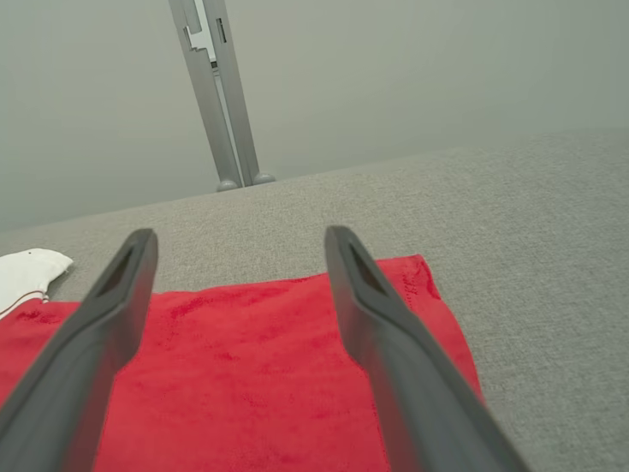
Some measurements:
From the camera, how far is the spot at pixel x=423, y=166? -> roughly 42.7cm
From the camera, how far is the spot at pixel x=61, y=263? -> roughly 32.4cm
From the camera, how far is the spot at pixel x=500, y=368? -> roughly 23.2cm
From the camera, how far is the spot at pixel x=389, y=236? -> roughly 32.6cm
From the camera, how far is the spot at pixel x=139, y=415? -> roughly 21.4cm
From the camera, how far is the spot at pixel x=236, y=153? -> roughly 71.6cm
